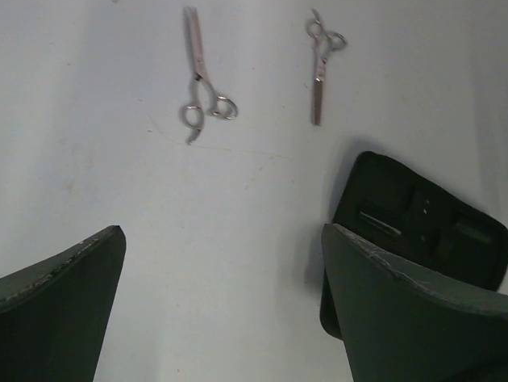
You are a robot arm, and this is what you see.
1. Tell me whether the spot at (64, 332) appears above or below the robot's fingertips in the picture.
below
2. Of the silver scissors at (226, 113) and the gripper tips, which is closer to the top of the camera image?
the silver scissors at (226, 113)
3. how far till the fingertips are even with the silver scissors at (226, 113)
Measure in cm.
22.6 cm
